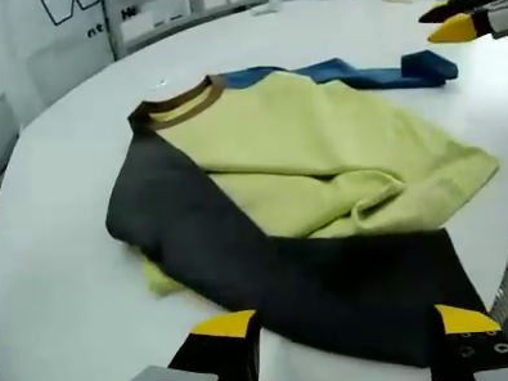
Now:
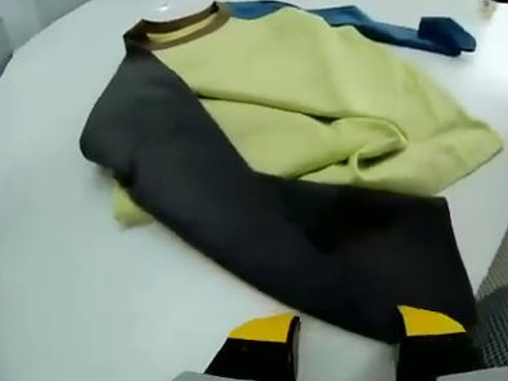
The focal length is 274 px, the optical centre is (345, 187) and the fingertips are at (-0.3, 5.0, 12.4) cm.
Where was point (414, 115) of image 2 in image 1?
[407, 157]
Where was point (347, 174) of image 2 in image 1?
[351, 226]
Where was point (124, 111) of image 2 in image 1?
[141, 193]
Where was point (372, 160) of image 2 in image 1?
[371, 209]
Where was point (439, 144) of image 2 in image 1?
[435, 180]
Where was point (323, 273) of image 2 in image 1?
[343, 316]
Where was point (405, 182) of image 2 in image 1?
[405, 222]
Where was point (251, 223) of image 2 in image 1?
[272, 281]
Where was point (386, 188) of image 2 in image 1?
[388, 231]
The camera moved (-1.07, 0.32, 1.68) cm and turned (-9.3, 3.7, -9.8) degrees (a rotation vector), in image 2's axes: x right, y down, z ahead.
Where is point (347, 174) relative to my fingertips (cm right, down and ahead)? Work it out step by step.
Same point in image 1: (351, 226)
Lens distortion: small
Without the rotation = (351, 226) rotated by (9.3, -3.7, 9.8) degrees = (330, 180)
Parallax in x = 330 - 347 = -17 px
Pixels from centre = 330 - 345 = -15 px
Depth = (focal length * move right - pixels from centre * move ahead) / parallax = (274 * (-1.07) - (-15) * 1.68) / (-17) = (-293.18 - (-25.2)) / (-17) = -267.98 / (-17) = 15.8 cm
Right of the camera = (x - centre x) * depth / focal length = (347 - 345) * 15.8 / 274 = 0.1 cm
Down from the camera = (y - centre y) * depth / focal length = (174 - 187) * 15.8 / 274 = -0.7 cm
Offset = (right, down, depth) - fingertips = (0.1, -0.7, 15.8) - (-0.3, 5.0, 12.4) = (0.4, -5.7, 3.4) cm
If I closed now, would that point be between the fingertips? no
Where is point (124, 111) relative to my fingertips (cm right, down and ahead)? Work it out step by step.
Same point in image 1: (141, 193)
Lens distortion: too large to triangulate
Estimated depth ~ 14.7 cm
Right of the camera ~ -16.4 cm
Down from the camera ~ -5.6 cm
Offset = (right, down, depth) - fingertips = (-16.4, -5.6, 14.7) - (-0.3, 5.0, 12.4) = (-16.1, -10.6, 2.3) cm
If I closed now, would that point be between the fingertips? no
